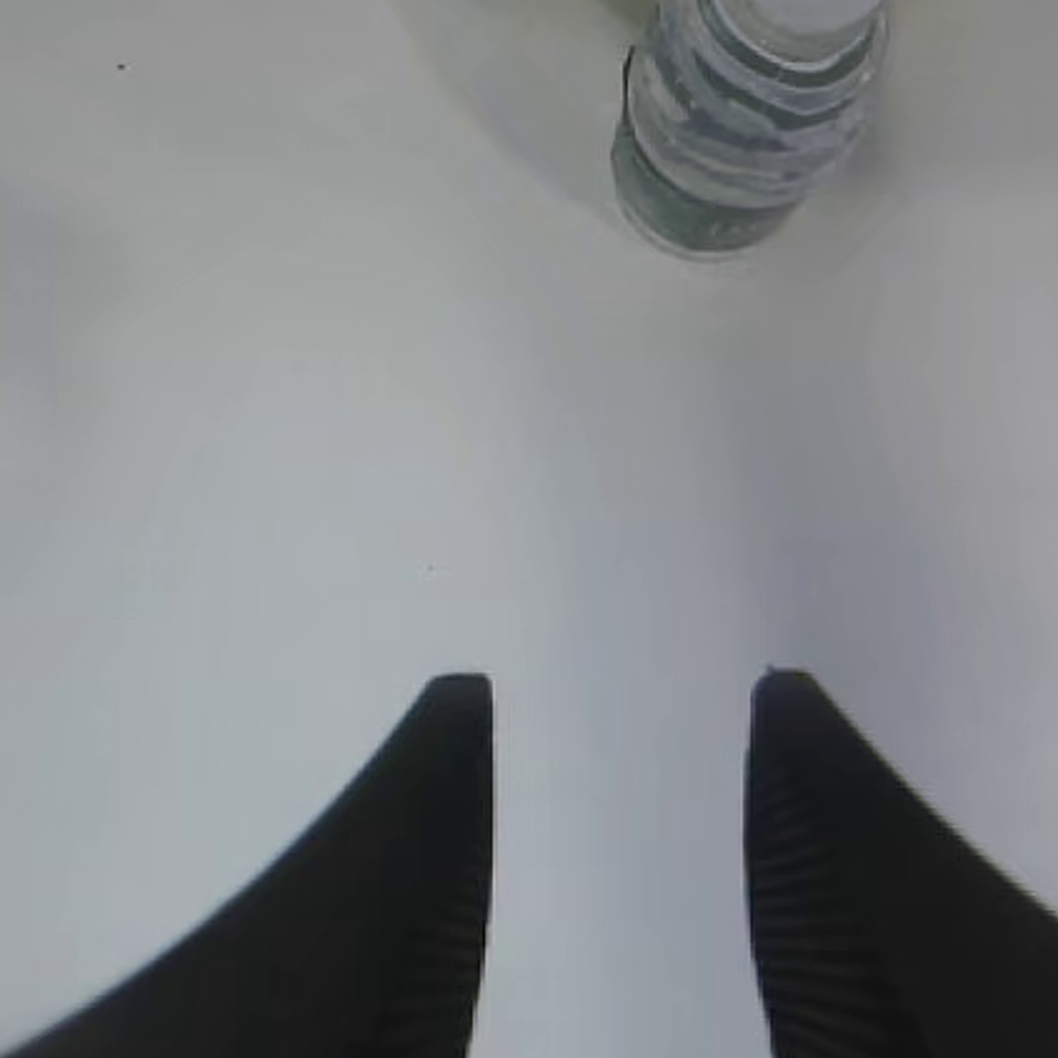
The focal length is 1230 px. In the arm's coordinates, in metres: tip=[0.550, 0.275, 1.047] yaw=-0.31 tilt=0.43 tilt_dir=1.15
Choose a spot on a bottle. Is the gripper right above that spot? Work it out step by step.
Bottle: pixel (754, 66)
Spot straight below the gripper: (565, 605)
Offset right in the image ~ 0.036 m
Offset up in the image ~ 0.122 m
Image right, in the arm's axes = (cos(yaw), sin(yaw)) = (cos(-0.31), sin(-0.31)) = (0.952, -0.305)
Image up, in the arm's axes = (-sin(yaw), cos(yaw)) = (0.305, 0.952)
Move = offset right * image right + offset up * image up = 0.036 * (0.952, -0.305) + 0.122 * (0.305, 0.952) = (0.071, 0.105) m
Goal = tip + move = (0.550, 0.275) + (0.071, 0.105) = (0.621, 0.380) m
Distance to move = sqrt(0.071**2 + 0.105**2) = 0.127 m
Lined up (within 0.02 m)? 0.127 >= 0.02, so no
